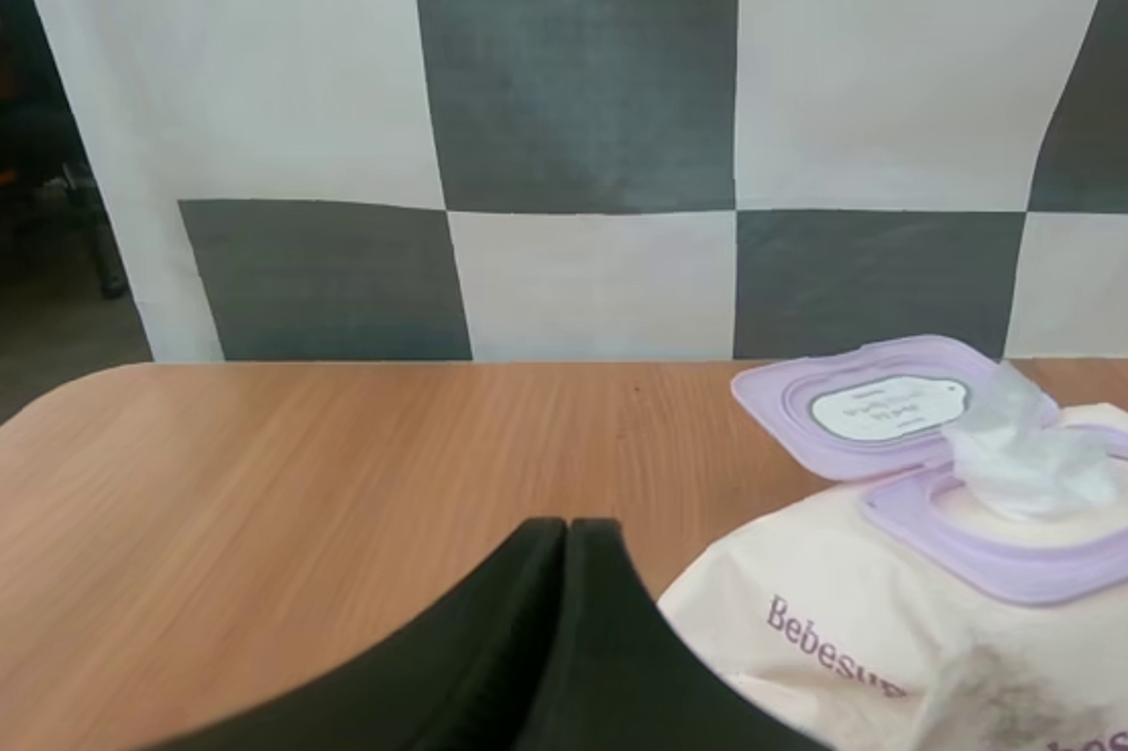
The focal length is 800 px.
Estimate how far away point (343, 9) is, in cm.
37.2
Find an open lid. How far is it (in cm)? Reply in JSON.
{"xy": [870, 406], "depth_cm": 28.2}
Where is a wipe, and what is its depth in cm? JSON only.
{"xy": [1027, 460], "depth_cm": 22.1}
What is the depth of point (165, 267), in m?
0.452
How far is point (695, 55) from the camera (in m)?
0.381
